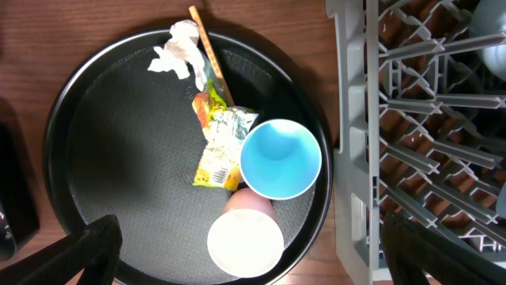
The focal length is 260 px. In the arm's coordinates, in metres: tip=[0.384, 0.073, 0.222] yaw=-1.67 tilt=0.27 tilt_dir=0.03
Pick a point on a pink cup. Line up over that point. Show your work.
Pink cup: at (245, 237)
Spot straight below the gripper: (258, 142)
Error right in the picture ≈ -0.011 m
Error up in the picture ≈ -0.087 m
Picture right, in the arm's axes = (cos(yaw), sin(yaw)) = (cos(-1.67), sin(-1.67)) = (-0.099, -0.995)
Picture up, in the arm's axes = (-sin(yaw), cos(yaw)) = (0.995, -0.099)
Move = error right × picture right + error up × picture up = -0.011 × (-0.099, -0.995) + (-0.087) × (0.995, -0.099) = (-0.085, 0.020) m
Goal = tip + move = (0.384, 0.073) + (-0.085, 0.020) = (0.299, 0.093) m
Distance to move = √((-0.085)² + 0.020²) = 0.087 m
Already lined up (within 0.02 m)? 0.087 ≥ 0.02, so no
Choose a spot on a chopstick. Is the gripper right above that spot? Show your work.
Chopstick: at (229, 102)
Spot straight below the gripper: (258, 142)
Error right in the picture ≈ -0.033 m
Error up in the picture ≈ 0.046 m
Picture right, in the arm's axes = (cos(yaw), sin(yaw)) = (cos(-1.67), sin(-1.67)) = (-0.099, -0.995)
Picture up, in the arm's axes = (-sin(yaw), cos(yaw)) = (0.995, -0.099)
Move = error right × picture right + error up × picture up = -0.033 × (-0.099, -0.995) + 0.046 × (0.995, -0.099) = (0.049, 0.028) m
Goal = tip + move = (0.384, 0.073) + (0.049, 0.028) = (0.433, 0.101) m
Distance to move = √(0.049² + 0.028²) = 0.056 m
Lined up (within 0.02 m)? 0.056 ≥ 0.02, so no
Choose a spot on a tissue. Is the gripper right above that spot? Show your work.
Tissue: at (179, 51)
Spot straight below the gripper: (258, 142)
Error right in the picture ≈ -0.083 m
Error up in the picture ≈ 0.099 m
Picture right, in the arm's axes = (cos(yaw), sin(yaw)) = (cos(-1.67), sin(-1.67)) = (-0.099, -0.995)
Picture up, in the arm's axes = (-sin(yaw), cos(yaw)) = (0.995, -0.099)
Move = error right × picture right + error up × picture up = -0.083 × (-0.099, -0.995) + 0.099 × (0.995, -0.099) = (0.107, 0.073) m
Goal = tip + move = (0.384, 0.073) + (0.107, 0.073) = (0.491, 0.146) m
Distance to move = √(0.107² + 0.073²) = 0.130 m
Lined up (within 0.02 m)? 0.130 ≥ 0.02, so no
